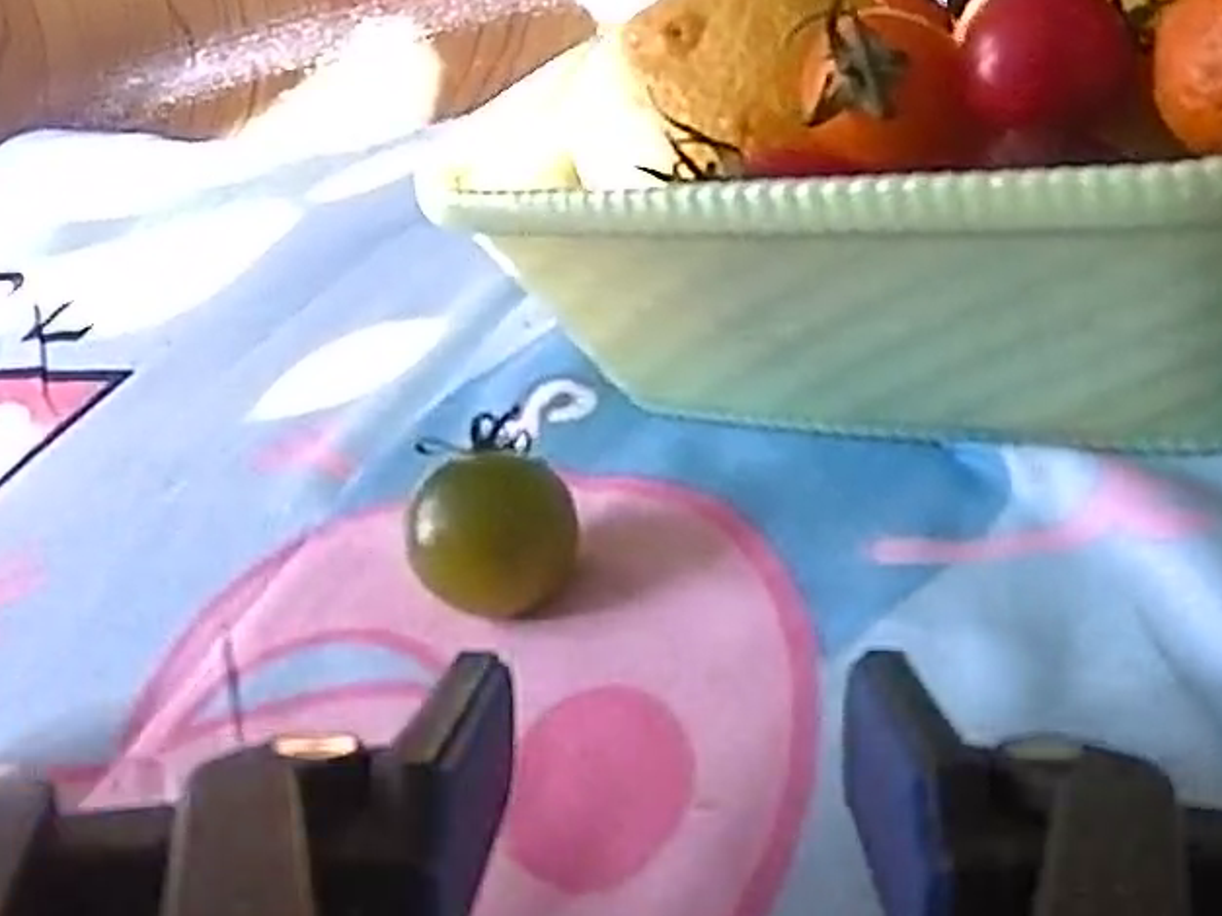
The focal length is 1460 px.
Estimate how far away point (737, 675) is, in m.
0.200
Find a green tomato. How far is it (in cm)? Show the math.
Location: (490, 521)
Opposite edges: (406, 534), (577, 534)
Size in the image = 577 − 406 = 171 px
Actual size ≈ 2.7 cm
Depth = focal length × actual size / size in the image = 1460 × 2.7 / 171 = 23.1 cm
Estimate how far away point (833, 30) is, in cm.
21.9
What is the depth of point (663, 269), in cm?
22.9
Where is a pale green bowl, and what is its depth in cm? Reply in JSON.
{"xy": [1065, 301], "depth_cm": 19.2}
